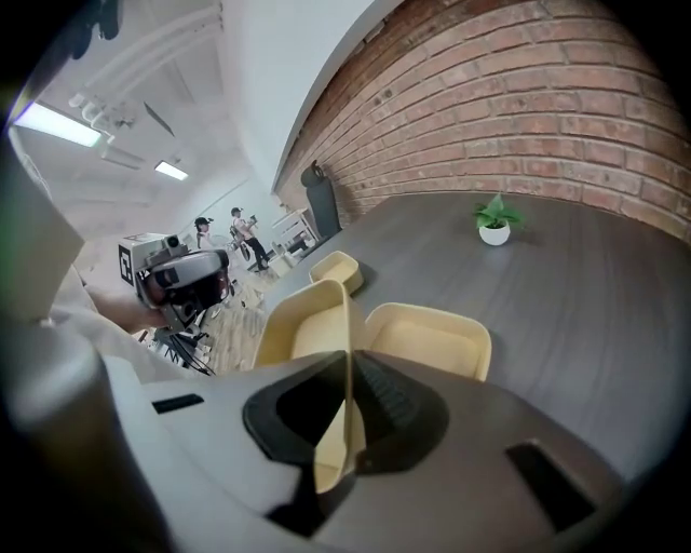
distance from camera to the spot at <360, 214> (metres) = 1.27
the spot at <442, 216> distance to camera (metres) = 0.45
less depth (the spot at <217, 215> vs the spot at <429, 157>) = spot at <429, 157>
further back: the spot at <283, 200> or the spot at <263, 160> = spot at <283, 200>
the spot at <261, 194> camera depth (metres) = 3.80
